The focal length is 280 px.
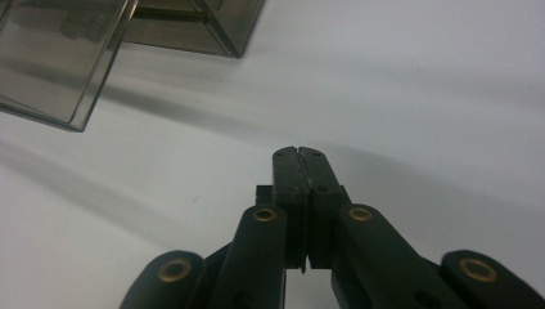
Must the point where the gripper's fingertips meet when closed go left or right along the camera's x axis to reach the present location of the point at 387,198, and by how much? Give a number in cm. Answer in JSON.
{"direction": "right", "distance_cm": 4.3}

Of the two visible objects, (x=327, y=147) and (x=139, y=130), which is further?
(x=139, y=130)

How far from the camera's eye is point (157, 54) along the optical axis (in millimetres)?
192

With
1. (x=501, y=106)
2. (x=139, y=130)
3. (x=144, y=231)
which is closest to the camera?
(x=501, y=106)

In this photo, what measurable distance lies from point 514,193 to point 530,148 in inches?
0.79

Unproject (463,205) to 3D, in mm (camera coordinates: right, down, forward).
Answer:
(80, 21, 115)

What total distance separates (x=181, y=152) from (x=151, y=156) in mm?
22

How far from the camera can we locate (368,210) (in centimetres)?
7.2

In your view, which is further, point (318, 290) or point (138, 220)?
point (138, 220)

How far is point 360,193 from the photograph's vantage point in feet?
0.423

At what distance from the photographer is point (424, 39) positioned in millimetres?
139

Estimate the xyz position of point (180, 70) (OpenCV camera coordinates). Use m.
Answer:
(-0.060, -0.055, 0.182)

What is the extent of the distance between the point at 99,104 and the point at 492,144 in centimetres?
23.3

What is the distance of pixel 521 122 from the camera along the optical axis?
0.384 ft

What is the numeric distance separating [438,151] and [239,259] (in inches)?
4.21

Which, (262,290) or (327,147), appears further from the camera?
(327,147)

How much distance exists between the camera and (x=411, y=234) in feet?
0.388

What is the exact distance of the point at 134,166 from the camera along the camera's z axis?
0.172 metres

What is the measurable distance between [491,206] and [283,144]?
9.4cm

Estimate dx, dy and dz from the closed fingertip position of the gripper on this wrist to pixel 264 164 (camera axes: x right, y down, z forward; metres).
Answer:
(-0.013, -0.001, 0.034)

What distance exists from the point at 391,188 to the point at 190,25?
130mm

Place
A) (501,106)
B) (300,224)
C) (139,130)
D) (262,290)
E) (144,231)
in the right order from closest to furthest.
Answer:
(262,290) < (300,224) < (501,106) < (144,231) < (139,130)

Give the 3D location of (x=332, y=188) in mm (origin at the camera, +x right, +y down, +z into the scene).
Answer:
(17, 9, 77)

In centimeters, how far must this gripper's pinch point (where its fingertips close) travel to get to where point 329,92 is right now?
5.6

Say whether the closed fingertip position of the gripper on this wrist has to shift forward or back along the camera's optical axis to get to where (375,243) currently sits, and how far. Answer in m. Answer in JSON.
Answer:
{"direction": "back", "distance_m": 0.052}

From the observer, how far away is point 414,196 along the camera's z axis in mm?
122

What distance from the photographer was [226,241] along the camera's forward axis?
14.2 cm
